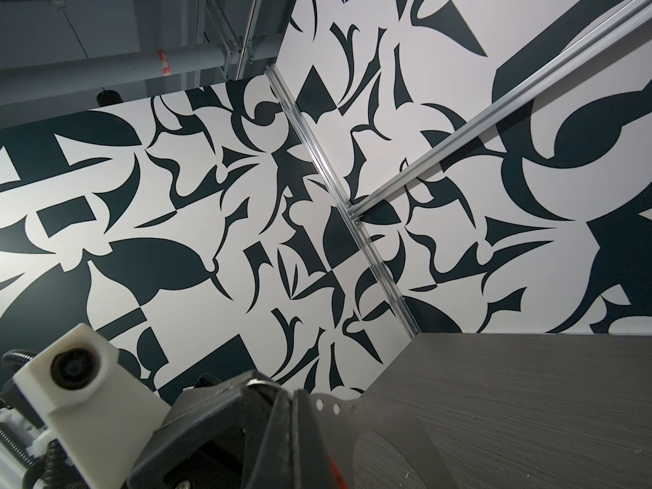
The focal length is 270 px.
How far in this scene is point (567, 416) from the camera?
16.58 inches

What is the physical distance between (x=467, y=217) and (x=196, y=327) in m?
0.657

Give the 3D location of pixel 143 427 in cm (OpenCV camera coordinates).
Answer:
(-10.4, 9.7, 14.3)

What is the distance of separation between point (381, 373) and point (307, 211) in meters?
0.476

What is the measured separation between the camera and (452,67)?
1.764 ft

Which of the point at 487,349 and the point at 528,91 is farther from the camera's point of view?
the point at 487,349

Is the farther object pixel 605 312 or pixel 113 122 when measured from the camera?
pixel 113 122

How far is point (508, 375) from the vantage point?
54.6cm

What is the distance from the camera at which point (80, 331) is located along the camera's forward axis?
0.132m

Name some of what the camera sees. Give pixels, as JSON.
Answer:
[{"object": "key ring", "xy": [346, 402]}, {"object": "tiny split ring", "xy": [258, 382]}]

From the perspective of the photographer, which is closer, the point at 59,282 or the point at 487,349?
the point at 59,282

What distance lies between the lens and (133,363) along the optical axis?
1.759ft

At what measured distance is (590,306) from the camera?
53.3cm

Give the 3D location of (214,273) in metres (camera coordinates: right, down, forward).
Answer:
(-0.282, 0.068, 0.653)

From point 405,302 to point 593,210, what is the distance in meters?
0.497

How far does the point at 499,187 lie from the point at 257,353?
2.063 ft

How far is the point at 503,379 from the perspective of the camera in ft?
1.771

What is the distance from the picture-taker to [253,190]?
2.462ft
